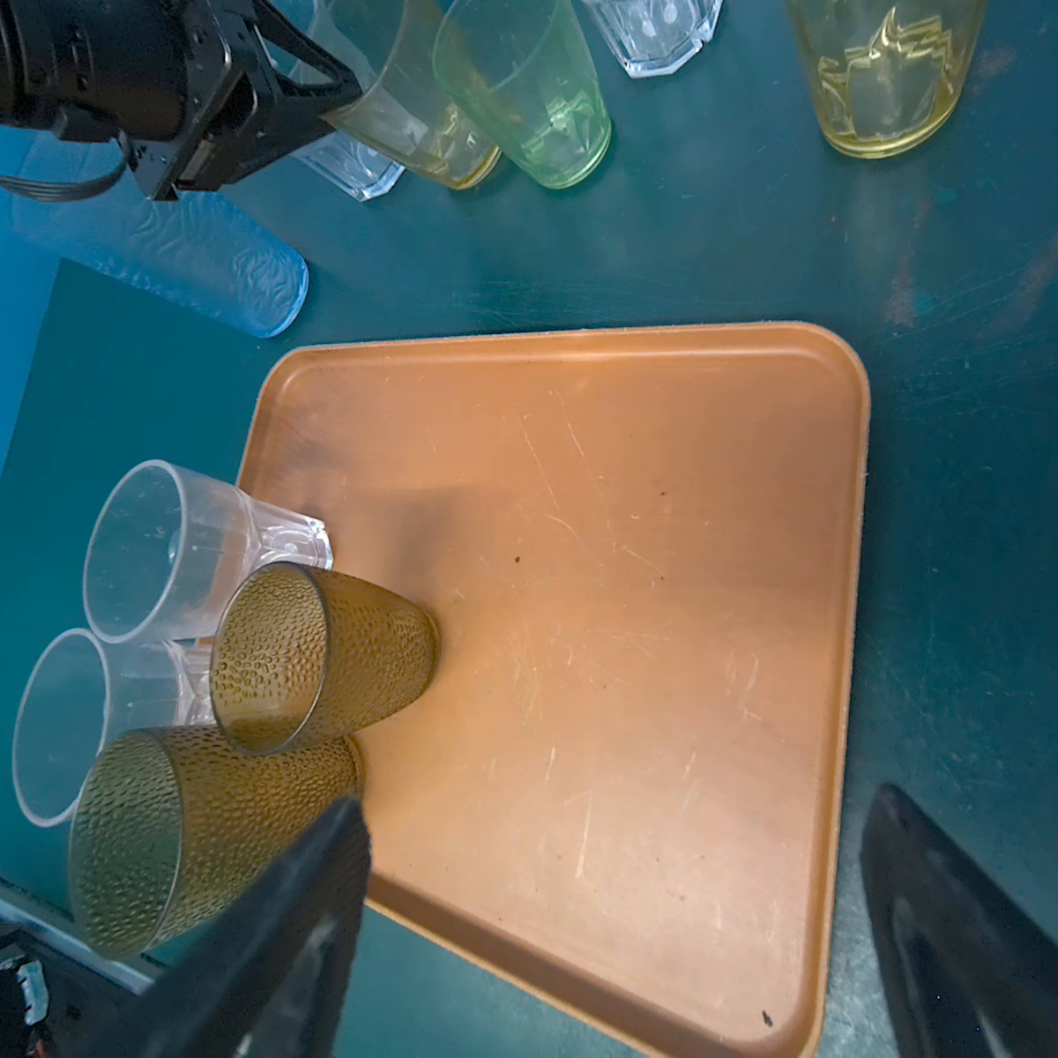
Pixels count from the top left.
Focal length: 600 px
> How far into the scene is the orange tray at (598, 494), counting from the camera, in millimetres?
288
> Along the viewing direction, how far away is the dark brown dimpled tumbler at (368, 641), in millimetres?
254
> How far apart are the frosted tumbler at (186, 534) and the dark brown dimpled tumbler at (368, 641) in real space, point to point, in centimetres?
10.5
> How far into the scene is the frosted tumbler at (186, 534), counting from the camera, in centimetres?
27.7
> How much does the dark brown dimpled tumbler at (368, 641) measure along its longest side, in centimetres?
9.4
